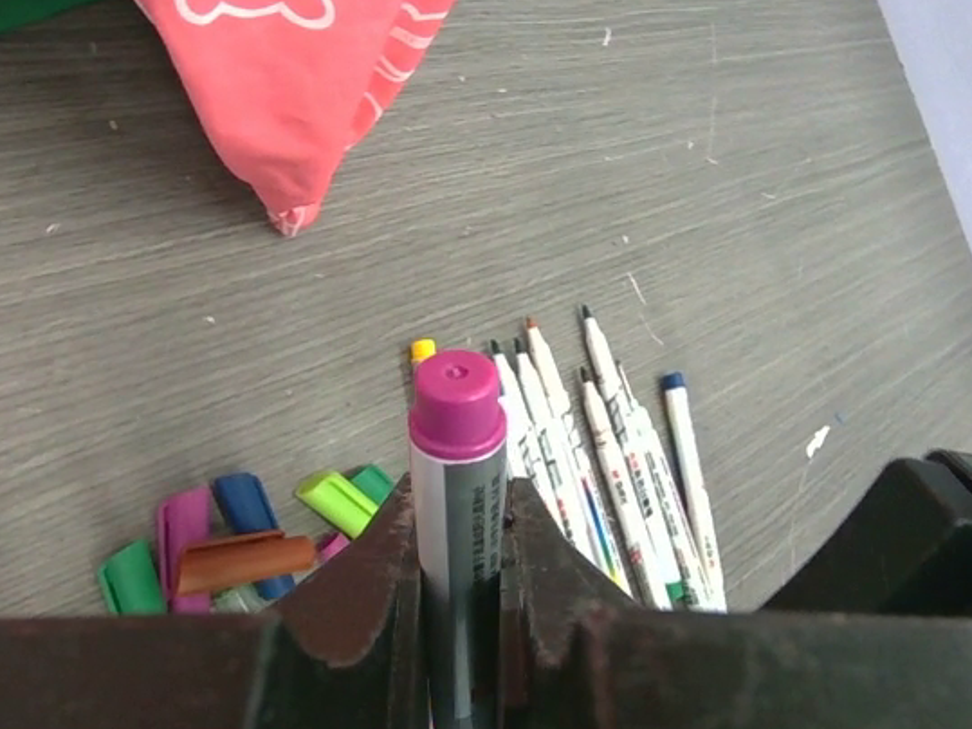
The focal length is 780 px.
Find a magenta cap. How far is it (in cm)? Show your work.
Location: (457, 406)
Opposite edges: (458, 349), (458, 462)
Size in pixels = 462 - 349 = 113 px
Real size: about 1.4 cm
Depth = focal length * real size / size in pixels = 780 * 1.4 / 113 = 9.7 cm
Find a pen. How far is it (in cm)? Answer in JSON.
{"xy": [455, 489], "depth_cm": 9.4}
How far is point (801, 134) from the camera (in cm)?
49.0
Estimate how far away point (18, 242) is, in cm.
23.0
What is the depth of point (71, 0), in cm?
24.7
